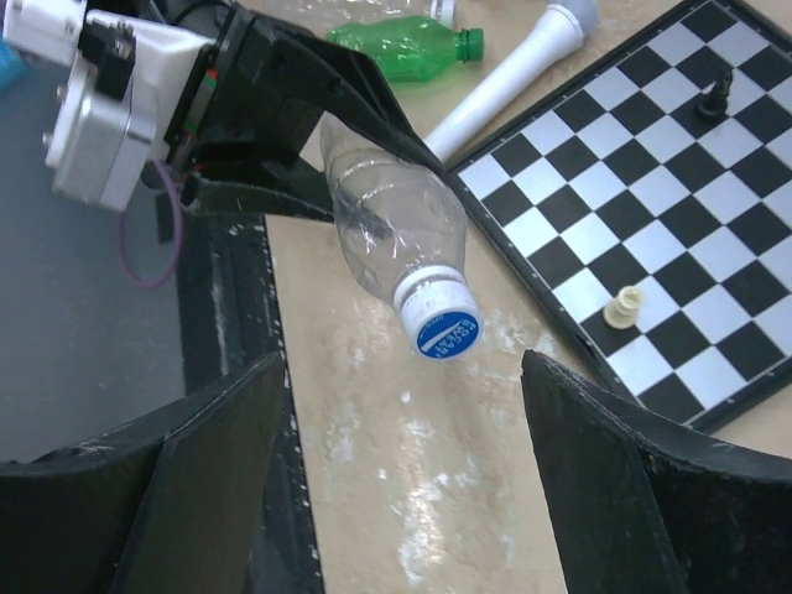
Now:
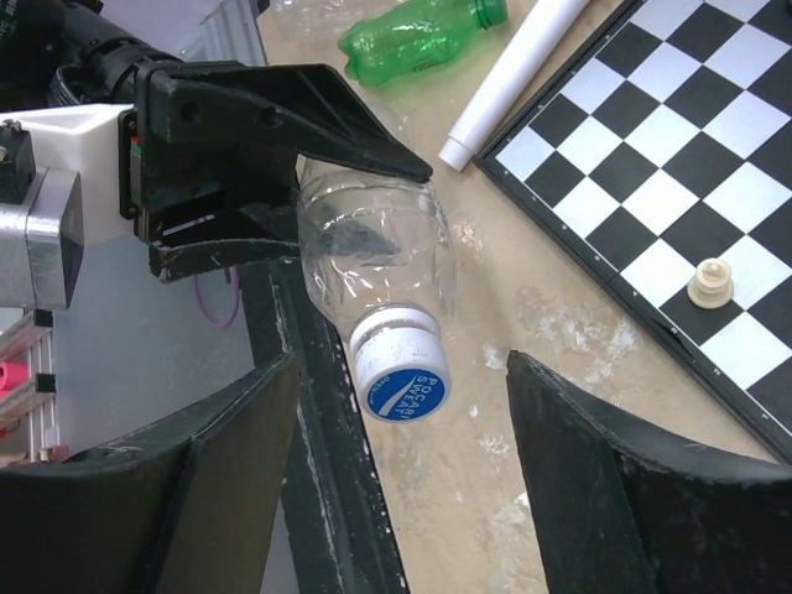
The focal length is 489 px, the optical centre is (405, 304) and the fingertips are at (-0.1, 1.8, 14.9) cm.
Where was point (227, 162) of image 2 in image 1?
[270, 117]
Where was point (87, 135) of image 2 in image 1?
[172, 56]
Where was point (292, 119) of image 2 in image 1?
[352, 93]
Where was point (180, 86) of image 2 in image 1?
[280, 37]
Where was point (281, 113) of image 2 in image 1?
[343, 86]
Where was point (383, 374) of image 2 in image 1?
[440, 312]
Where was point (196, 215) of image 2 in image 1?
[226, 158]
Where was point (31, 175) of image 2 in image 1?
[128, 78]
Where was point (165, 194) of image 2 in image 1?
[217, 130]
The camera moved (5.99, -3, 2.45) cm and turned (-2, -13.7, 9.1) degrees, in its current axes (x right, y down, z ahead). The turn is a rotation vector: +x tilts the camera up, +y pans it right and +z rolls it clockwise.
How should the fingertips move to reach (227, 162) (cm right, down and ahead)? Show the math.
Same point in image 1: (270, 117)
Lens distortion: small
With the camera's turn undone = (270, 117) rotated by (2, 13.7, -9.1) degrees = (361, 120)
Parallax in x = 361 - 227 = 134 px
Pixels from centre = 361 - 405 = -44 px
Depth = (focal length * move right - pixels from centre * move ahead) / parallax = (489 * 5.99 - (-44) * 2.45) / 134 = (2929.11 - (-107.8)) / 134 = 3036.91 / 134 = 22.7 cm
Right of the camera = (x - centre x) * depth / focal length = (227 - 405) * 22.7 / 489 = -8.3 cm
Down from the camera = (y - centre y) * depth / focal length = (162 - 304) * 22.7 / 489 = -6.6 cm
Offset = (right, down, depth) - fingertips = (-8.3, -6.6, 22.7) - (-0.1, 1.8, 14.9) = (-8.2, -8.4, 7.8) cm
Between the fingers? no
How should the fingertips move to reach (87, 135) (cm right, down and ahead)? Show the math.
Same point in image 1: (172, 56)
Lens distortion: small
With the camera's turn undone = (172, 56) rotated by (2, 13.7, -9.1) degrees = (266, 86)
Parallax in x = 266 - 87 = 179 px
Pixels from centre = 266 - 405 = -139 px
Depth = (focal length * move right - pixels from centre * move ahead) / parallax = (489 * 5.99 - (-139) * 2.45) / 179 = (2929.11 - (-340.55)) / 179 = 3269.66 / 179 = 18.3 cm
Right of the camera: about -12.1 cm
Down from the camera: about -6.4 cm
Offset = (right, down, depth) - fingertips = (-12.1, -6.4, 18.3) - (-0.1, 1.8, 14.9) = (-12.0, -8.2, 3.4) cm
Between the fingers? no
